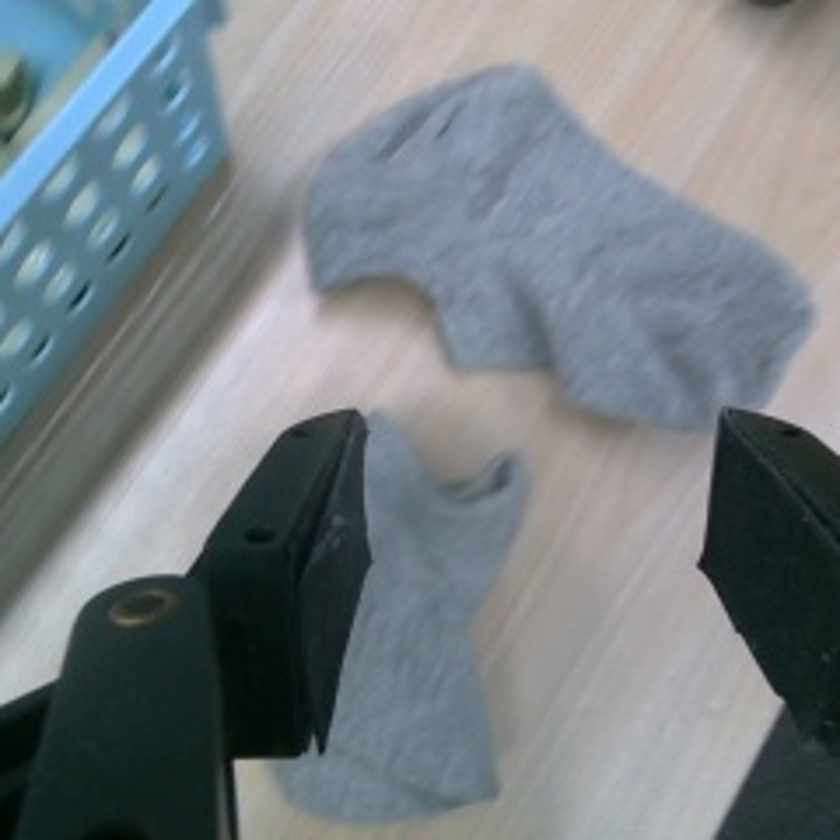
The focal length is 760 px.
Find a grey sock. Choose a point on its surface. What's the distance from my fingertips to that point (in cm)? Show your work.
Where the fingertips would meet: pixel (530, 470), depth ≈ 11.4 cm
Grey sock: pixel (474, 201), depth ≈ 22.0 cm
Forward = object depth - fingertip depth = 22.0 - 11.4 = 10.6 cm
Right of the fingertips ≈ -0.7 cm
Down from the fingertips ≈ -7.1 cm
Distance = √(forward² + right² + down²) = √(10.6² + (-0.7)² + (-7.1)²) = 12.8 cm
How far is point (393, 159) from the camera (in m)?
0.216
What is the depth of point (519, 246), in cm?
22.2
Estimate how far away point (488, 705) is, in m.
0.210
